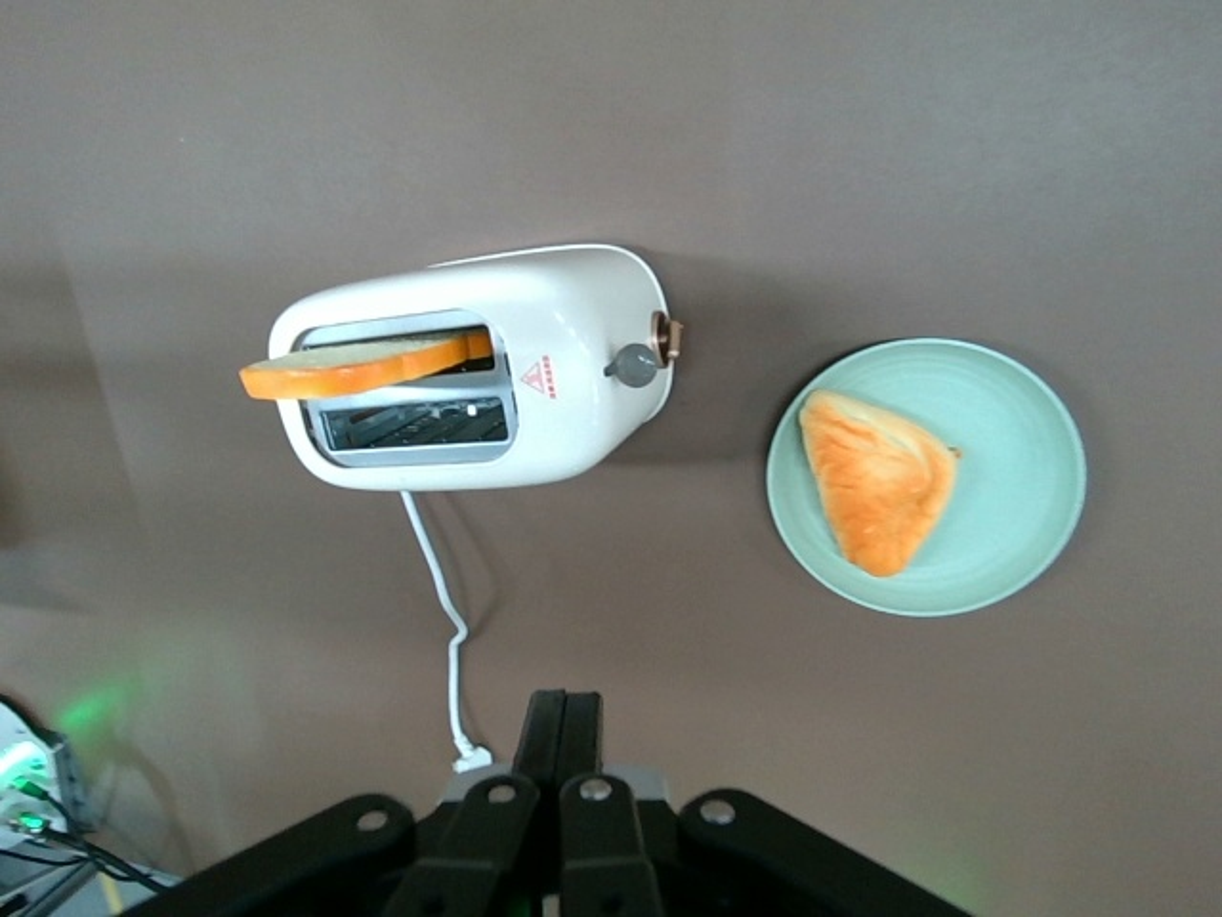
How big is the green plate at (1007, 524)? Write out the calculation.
Real span ≈ 20.4 cm
Opposite edges: (766, 477), (1085, 477)
Span in pixels = 1085 - 766 = 319 px
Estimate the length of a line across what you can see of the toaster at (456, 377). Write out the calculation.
Real span ≈ 26.2 cm
Opposite edges: (278, 405), (678, 344)
Span in pixels = sqrt((678 - 278)^2 + (405 - 344)^2) = 405 px
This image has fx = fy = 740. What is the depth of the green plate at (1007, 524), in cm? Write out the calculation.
Depth = focal length * real span / span in pixels = 740 * 20.4 / 319 = 47.3 cm
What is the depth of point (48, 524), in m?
0.827
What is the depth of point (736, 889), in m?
0.094
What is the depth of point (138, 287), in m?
0.679
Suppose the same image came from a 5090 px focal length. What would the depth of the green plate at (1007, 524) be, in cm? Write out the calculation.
Depth = focal length * real span / span in pixels = 5090 * 20.4 / 319 = 325.5 cm
